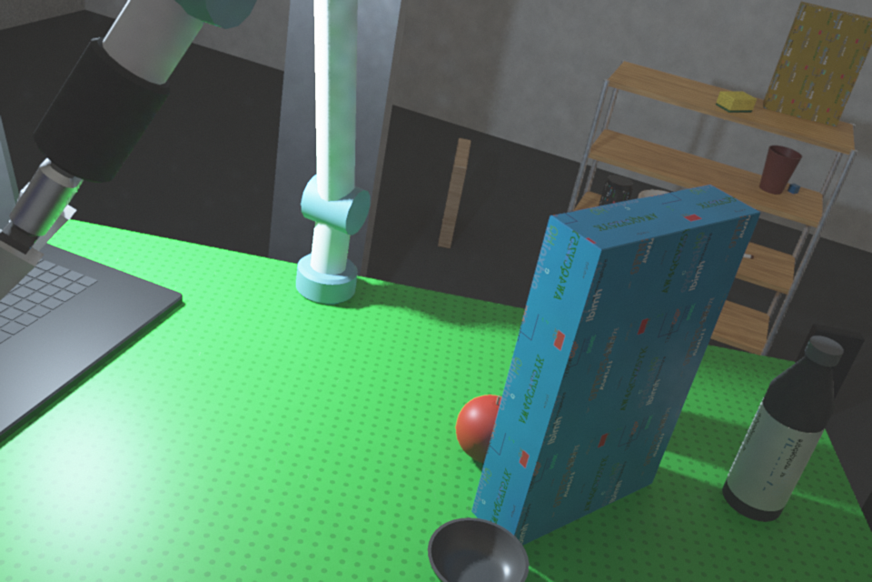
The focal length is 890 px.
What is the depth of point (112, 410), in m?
0.858
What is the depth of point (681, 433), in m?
0.984
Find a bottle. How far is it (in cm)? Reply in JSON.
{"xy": [784, 434], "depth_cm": 83.1}
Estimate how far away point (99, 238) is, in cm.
111.9
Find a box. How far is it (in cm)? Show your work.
Position in the image: (608, 353)
Opposite edges: (522, 545), (663, 194)
Size in the image = sqrt((663 - 522)**2 + (545 - 194)**2) = 378 px
Real size ~ 33.2 cm
Distance from the camera = focal length * real size / size in the image = 890 * 33.2 / 378 = 78.2 cm
